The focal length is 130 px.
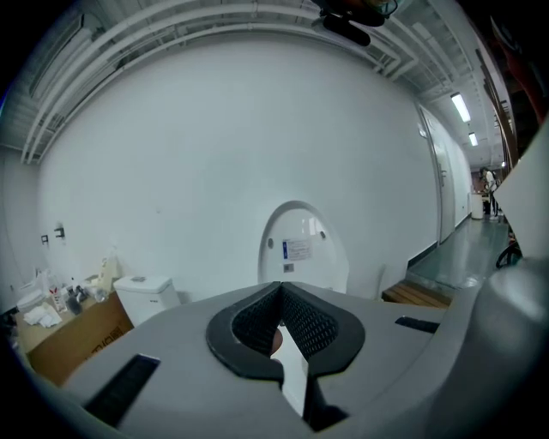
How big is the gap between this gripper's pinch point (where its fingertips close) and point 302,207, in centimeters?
55.5

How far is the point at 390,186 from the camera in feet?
2.631

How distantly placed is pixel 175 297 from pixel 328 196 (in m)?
0.972

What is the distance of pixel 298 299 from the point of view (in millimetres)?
84

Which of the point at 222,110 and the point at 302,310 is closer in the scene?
the point at 302,310

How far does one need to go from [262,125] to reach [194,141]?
15.52 inches

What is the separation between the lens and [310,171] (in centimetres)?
68.9

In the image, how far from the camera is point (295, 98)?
663 mm

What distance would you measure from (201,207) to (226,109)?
59.3 cm

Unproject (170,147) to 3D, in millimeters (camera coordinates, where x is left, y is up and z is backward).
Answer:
(608, 405, -565)

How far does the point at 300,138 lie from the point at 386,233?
911 mm

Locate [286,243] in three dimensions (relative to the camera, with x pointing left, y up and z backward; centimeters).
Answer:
(-4.4, -12.0, -60.6)

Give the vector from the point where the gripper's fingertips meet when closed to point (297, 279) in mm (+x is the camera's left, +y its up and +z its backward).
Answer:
(-90, -237, -474)

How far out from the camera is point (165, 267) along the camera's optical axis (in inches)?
23.31

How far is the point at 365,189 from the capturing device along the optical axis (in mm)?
757

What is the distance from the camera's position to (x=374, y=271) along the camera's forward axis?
81.0 cm

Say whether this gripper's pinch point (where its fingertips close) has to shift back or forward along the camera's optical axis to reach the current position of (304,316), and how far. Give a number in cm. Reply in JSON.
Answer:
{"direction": "back", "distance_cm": 3.4}

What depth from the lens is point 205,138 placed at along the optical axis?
23.46 inches

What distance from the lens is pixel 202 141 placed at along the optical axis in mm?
594

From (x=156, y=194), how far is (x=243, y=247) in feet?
1.903

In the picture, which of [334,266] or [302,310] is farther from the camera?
[334,266]

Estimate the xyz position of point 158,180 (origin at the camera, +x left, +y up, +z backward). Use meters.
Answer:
(0.665, 0.215, -0.564)

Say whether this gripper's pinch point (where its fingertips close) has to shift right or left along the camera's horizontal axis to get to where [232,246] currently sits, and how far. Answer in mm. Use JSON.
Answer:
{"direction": "left", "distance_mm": 236}

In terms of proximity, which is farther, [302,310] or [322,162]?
[322,162]

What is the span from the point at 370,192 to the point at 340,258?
520 mm
